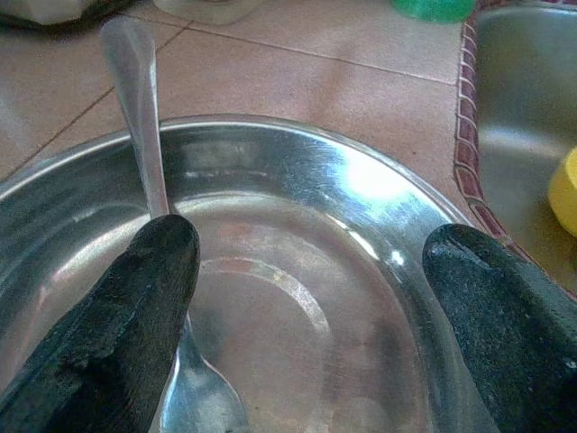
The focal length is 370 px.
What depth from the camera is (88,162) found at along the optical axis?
135 mm

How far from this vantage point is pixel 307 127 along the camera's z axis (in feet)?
0.478

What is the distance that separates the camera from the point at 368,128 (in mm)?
182

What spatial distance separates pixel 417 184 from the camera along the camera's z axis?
0.461 ft

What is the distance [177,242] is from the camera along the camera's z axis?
0.087 m

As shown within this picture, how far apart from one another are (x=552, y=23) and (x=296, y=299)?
334mm

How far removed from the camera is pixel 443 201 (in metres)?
0.132

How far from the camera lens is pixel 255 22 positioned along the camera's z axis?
0.246m

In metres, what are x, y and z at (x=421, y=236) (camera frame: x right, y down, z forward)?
(0.047, 0.008, 0.131)

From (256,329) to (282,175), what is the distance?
63 millimetres

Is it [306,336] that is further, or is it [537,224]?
[537,224]

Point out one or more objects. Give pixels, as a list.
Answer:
- metal spoon (134, 100)

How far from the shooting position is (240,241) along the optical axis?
14.3 centimetres

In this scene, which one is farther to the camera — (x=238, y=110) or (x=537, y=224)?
(x=537, y=224)

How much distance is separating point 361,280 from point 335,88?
0.118 metres

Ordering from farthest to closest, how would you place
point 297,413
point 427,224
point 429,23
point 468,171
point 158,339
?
point 429,23 > point 468,171 > point 427,224 > point 297,413 > point 158,339

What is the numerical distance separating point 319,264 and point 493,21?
266mm

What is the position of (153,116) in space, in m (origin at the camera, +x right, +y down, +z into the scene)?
(-0.057, -0.040, 0.148)
